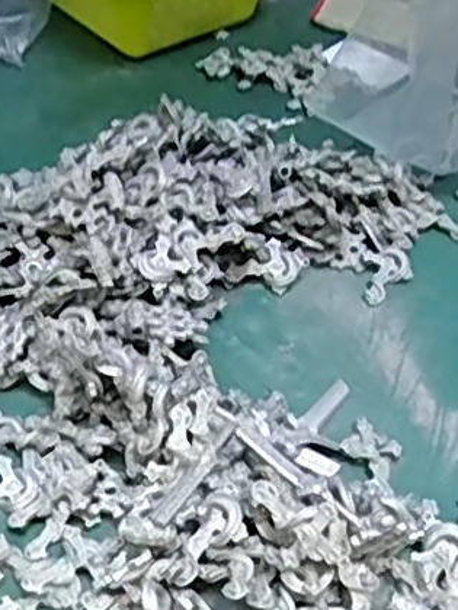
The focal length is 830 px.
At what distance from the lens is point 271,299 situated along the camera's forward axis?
52.3 centimetres

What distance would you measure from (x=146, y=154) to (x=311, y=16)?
0.383m

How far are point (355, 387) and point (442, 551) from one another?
0.378 ft

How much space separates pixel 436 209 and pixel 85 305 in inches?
10.40

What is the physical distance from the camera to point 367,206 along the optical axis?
56.7cm

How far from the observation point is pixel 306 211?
535 millimetres

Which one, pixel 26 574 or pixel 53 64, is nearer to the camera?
pixel 26 574

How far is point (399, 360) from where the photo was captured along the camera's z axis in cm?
48.6

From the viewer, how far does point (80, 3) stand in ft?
2.411

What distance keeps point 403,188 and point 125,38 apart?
0.296 metres

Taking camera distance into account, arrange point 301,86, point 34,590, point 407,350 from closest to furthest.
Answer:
point 34,590 → point 407,350 → point 301,86

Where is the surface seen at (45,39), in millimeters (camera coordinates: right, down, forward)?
(-162, -232, 758)

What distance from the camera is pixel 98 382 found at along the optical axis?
41.8cm

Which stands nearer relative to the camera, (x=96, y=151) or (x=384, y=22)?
(x=96, y=151)

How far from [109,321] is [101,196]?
72 mm

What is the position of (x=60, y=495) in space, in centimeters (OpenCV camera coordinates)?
(-8.2, 9.3, 39.2)

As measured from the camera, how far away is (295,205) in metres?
0.539

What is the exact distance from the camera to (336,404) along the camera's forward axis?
45.7 centimetres

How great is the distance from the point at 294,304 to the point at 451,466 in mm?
147

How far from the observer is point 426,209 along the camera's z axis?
23.17 inches

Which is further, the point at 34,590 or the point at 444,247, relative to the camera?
the point at 444,247

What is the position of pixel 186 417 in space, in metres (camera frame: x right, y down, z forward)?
(-0.021, 0.056, 0.403)

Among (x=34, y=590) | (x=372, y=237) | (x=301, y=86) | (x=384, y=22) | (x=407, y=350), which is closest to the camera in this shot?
(x=34, y=590)
